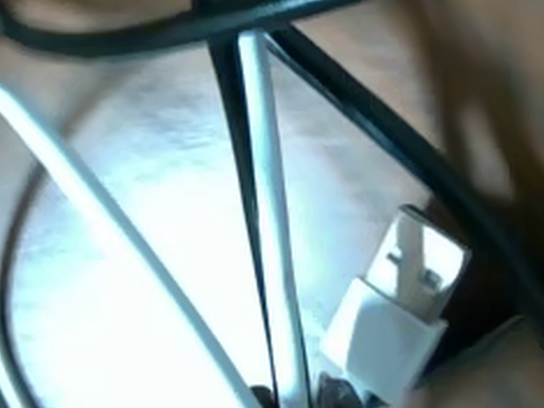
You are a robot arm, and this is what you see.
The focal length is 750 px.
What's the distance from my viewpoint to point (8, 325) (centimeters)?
14.4
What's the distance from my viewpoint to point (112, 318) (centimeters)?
13.6
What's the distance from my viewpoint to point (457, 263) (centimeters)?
11.3
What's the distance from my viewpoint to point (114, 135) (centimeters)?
12.9
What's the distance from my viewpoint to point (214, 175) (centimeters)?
12.4
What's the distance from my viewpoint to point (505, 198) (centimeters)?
11.0
